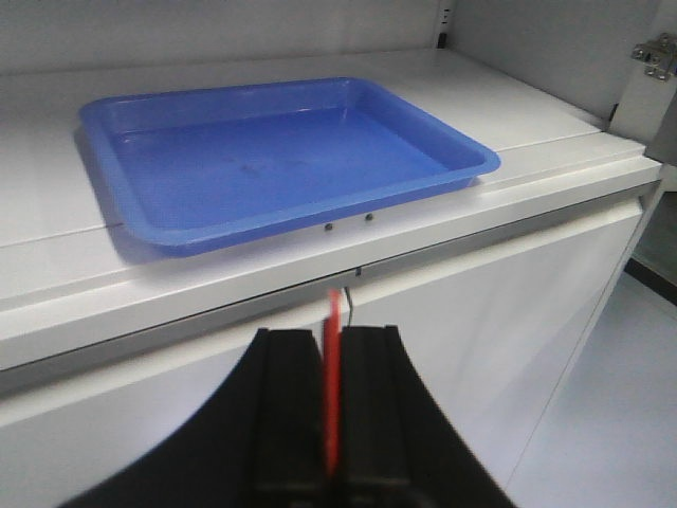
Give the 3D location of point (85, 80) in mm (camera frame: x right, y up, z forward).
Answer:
(-285, 180, 629)

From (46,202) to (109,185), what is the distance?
0.068 meters

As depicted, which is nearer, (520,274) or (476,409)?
(520,274)

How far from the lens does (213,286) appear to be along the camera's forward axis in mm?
360

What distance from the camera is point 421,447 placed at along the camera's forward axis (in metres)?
0.079

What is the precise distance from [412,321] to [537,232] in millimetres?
172

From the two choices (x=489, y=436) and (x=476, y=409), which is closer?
(x=476, y=409)

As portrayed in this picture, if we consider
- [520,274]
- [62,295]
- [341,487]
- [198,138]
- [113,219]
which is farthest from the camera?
[520,274]

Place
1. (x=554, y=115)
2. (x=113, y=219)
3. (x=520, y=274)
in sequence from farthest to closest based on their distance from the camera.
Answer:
(x=554, y=115)
(x=520, y=274)
(x=113, y=219)

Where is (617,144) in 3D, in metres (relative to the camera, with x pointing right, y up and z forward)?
(0.340, 0.102, 0.612)

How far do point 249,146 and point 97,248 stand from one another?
19.1 centimetres

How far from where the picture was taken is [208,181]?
45.1 cm

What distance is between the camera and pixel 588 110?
2.288 ft

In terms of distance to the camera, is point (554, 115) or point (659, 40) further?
point (554, 115)

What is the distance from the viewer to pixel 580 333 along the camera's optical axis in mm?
745

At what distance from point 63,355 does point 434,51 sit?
746mm

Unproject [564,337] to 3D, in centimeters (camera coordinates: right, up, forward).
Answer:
(32.8, -14.4, 72.1)

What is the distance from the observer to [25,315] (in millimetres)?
320

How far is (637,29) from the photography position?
24.21 inches

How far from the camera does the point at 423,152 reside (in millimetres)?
535

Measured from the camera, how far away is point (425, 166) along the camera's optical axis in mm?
511

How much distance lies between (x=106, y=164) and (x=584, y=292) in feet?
1.914

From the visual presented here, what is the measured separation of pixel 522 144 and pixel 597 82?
0.184 metres
